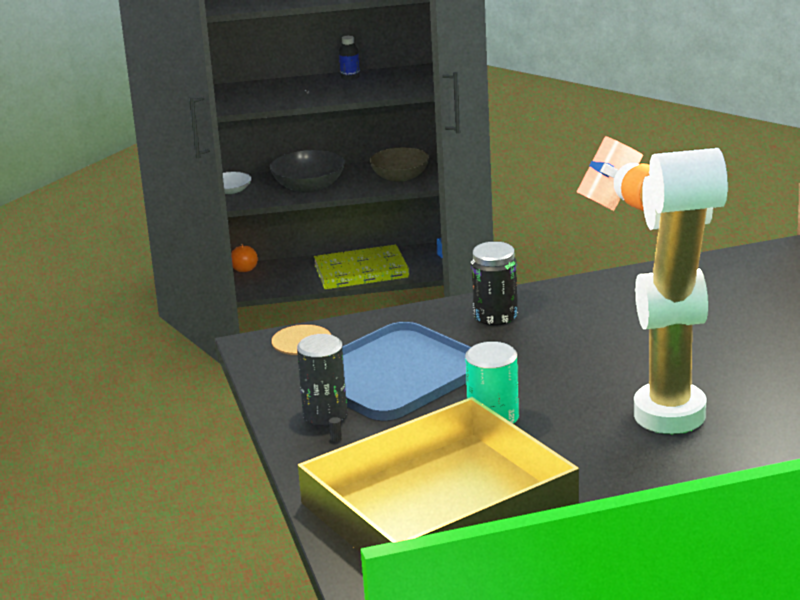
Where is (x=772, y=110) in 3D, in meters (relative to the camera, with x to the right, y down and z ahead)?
(1.164, -0.592, 5.772)

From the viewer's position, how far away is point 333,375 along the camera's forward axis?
8.781 feet

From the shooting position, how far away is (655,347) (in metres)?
2.61

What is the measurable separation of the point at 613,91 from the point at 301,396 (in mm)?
3596

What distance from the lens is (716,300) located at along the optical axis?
118.15 inches

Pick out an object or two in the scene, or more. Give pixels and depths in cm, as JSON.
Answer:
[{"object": "mug", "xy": [601, 183], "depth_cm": 291.1}, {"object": "can", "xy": [494, 378], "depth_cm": 263.1}]

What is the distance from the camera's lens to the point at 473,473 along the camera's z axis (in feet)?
8.43

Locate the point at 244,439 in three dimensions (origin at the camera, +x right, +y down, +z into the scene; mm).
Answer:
(-357, 320, 4236)

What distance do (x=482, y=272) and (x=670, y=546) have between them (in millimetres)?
954

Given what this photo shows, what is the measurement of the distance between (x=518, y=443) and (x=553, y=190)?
9.545 feet

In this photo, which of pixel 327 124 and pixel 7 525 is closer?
pixel 7 525

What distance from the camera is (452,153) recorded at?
4.37m

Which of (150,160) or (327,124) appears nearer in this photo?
(150,160)

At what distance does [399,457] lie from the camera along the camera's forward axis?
2596mm

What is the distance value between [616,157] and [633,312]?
0.26 metres

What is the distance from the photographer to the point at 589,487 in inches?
99.42

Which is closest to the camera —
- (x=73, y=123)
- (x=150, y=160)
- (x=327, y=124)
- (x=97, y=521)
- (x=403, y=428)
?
(x=403, y=428)

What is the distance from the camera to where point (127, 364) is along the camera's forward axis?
15.065ft
